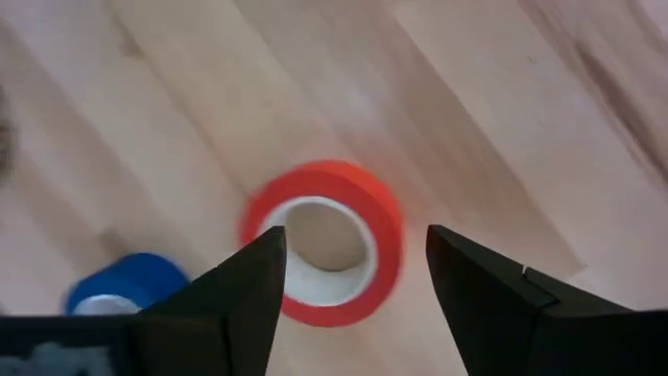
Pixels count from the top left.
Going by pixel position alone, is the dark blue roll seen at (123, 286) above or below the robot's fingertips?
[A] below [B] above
[A]
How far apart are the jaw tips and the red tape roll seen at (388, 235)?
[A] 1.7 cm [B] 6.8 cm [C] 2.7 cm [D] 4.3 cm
[C]
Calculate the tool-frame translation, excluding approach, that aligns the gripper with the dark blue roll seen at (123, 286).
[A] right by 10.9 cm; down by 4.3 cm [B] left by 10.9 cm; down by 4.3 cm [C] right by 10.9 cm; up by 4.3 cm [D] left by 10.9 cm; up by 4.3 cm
[B]
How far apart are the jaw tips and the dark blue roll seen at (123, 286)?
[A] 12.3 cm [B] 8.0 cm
[A]
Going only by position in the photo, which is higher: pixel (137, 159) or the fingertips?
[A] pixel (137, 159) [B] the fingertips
[A]
